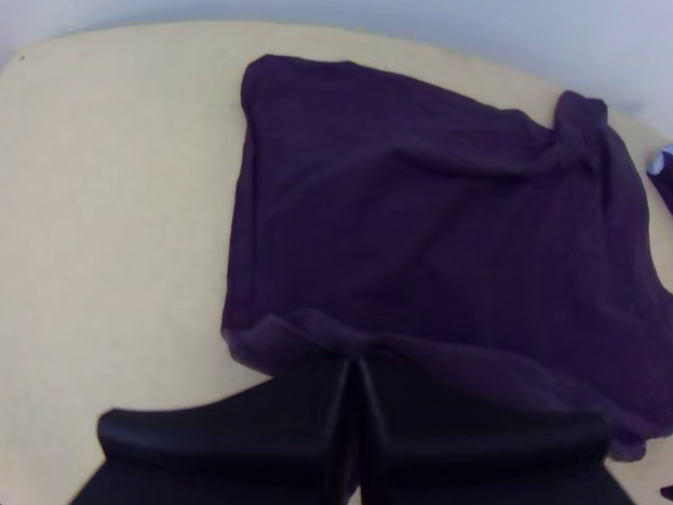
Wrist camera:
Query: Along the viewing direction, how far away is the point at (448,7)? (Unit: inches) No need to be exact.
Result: About 16 inches
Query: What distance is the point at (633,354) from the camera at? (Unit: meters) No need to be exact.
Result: About 0.30 meters
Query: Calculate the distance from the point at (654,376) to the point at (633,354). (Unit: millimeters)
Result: About 52 millimeters
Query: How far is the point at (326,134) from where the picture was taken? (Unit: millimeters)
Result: About 319 millimeters
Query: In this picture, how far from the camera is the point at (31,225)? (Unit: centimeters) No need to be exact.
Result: About 24 centimeters
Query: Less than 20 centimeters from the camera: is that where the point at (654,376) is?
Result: No
